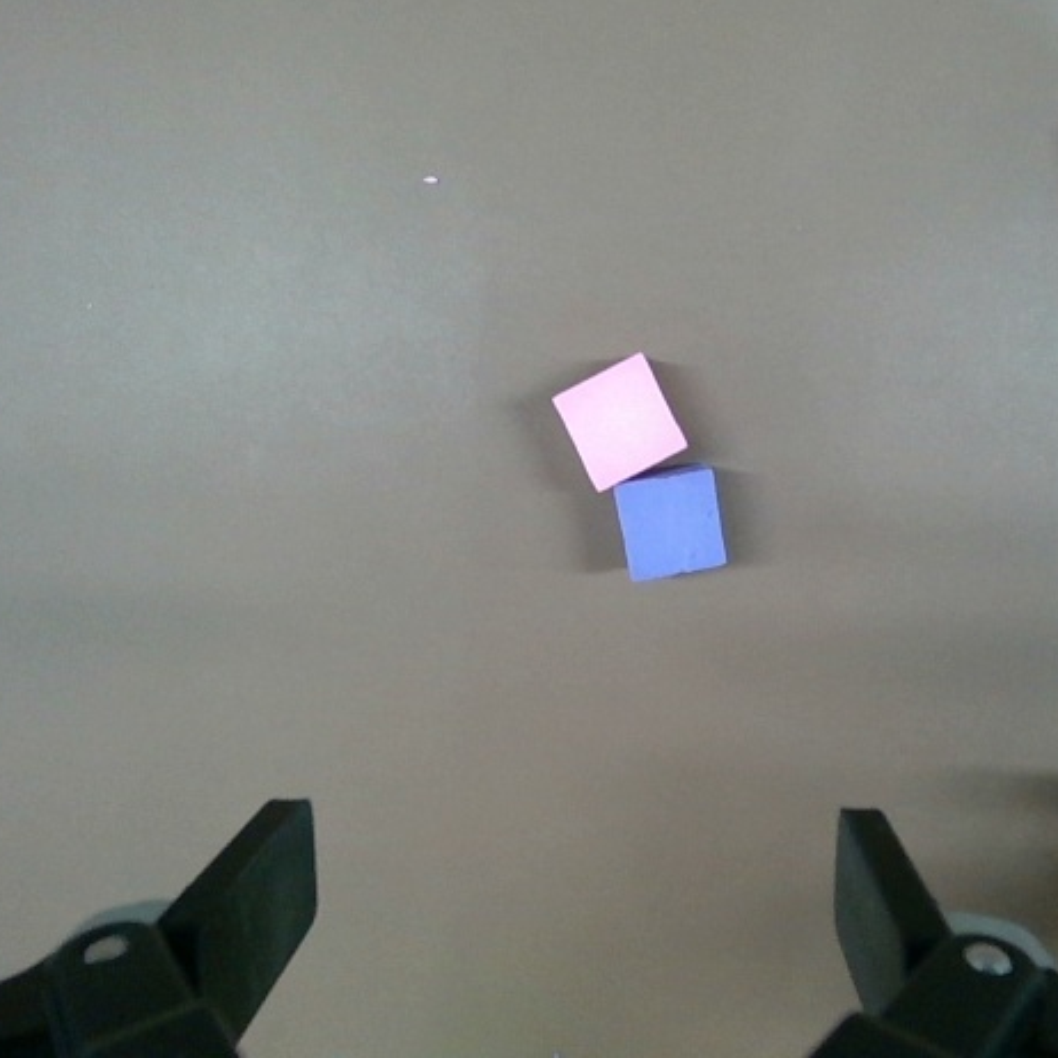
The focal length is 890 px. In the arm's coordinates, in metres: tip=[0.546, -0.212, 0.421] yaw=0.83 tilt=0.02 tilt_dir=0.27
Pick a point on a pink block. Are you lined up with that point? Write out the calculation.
Pink block: pixel (621, 427)
Where the gripper would land: (609, 550)
Error right in the picture ~ 0.010 m
Error up in the picture ~ 0.081 m
Picture right, in the arm's axes = (cos(yaw), sin(yaw)) = (cos(0.83), sin(0.83)) = (0.675, 0.738)
Picture up, in the arm's axes = (-sin(yaw), cos(yaw)) = (-0.738, 0.675)
Move = error right * picture right + error up * picture up = 0.010 * (0.675, 0.738) + 0.081 * (-0.738, 0.675) = (-0.053, 0.062) m
Target = tip + move = (0.546, -0.212) + (-0.053, 0.062) = (0.493, -0.150) m
Distance to move = sqrt((-0.053)**2 + 0.062**2) = 0.082 m
Lined up (within 0.02 m)? 0.082 >= 0.02, so no
